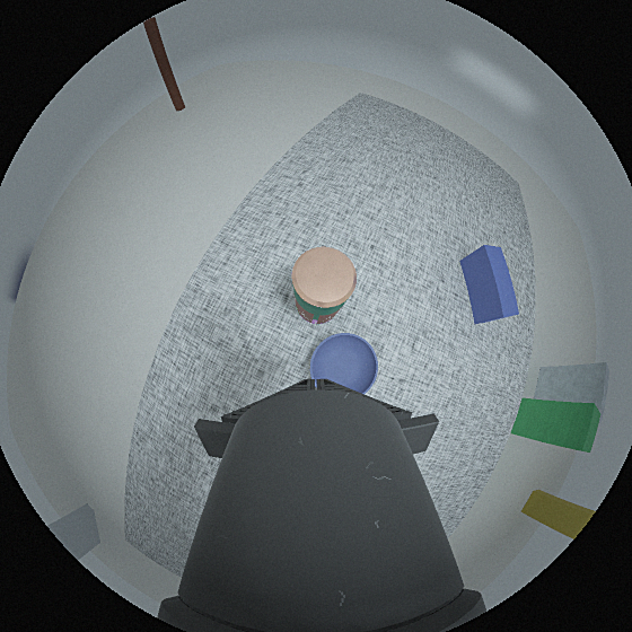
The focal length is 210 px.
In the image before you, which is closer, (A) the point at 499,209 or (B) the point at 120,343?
(A) the point at 499,209

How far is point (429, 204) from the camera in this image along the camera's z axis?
0.383m

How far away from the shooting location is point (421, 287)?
13.50 inches

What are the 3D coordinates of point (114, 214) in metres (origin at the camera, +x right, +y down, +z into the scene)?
(-1.706, -0.855, 1.068)

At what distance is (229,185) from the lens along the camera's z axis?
113.4 centimetres

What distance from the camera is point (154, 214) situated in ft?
3.525

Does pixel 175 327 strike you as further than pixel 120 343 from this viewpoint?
No

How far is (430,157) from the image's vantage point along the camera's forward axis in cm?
42.5

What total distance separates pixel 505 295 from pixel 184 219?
1531 millimetres

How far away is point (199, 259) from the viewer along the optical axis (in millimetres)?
1030

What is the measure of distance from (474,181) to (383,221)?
0.431m

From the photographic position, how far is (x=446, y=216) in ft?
1.251

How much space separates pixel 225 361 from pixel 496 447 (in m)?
0.595

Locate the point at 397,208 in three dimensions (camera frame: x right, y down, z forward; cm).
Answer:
(16.7, -22.0, 37.3)

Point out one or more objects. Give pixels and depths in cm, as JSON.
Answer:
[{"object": "can", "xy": [322, 283], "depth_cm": 20.4}, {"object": "bowl", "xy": [345, 361], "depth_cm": 30.9}, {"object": "box", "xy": [489, 284], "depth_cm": 28.7}]

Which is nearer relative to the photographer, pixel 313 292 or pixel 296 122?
pixel 313 292

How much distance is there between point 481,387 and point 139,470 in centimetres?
71.6

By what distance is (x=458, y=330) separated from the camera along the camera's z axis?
33.3cm
